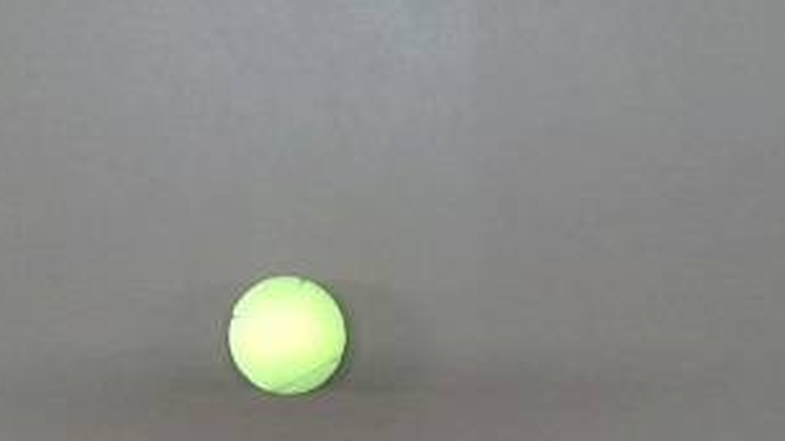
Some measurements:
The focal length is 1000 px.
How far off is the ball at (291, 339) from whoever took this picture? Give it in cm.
54.0 cm

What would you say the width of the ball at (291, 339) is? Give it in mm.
67 mm

